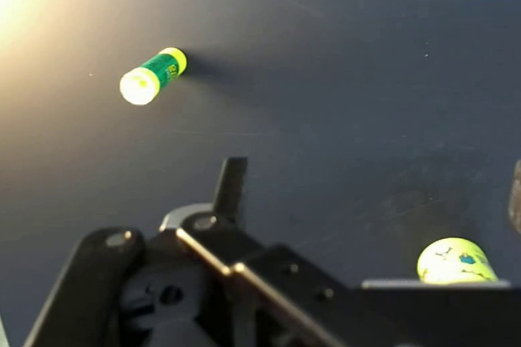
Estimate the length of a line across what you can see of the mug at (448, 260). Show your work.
Actual size ~ 8.1 cm
Edge pixels: (417, 262), (487, 258)
Size in pixels = sqrt((487 - 417)**2 + (262 - 258)**2) = 70 px
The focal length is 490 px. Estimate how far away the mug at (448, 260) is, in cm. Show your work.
Distance = focal length * actual size / size in pixels = 490 * 8.1 / 70 = 56.7 cm
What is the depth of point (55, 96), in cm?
57.4
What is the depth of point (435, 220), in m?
0.598
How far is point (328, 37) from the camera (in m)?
0.533
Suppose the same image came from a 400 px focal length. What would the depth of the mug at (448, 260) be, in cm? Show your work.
Distance = focal length * actual size / size in pixels = 400 * 8.1 / 70 = 46.3 cm
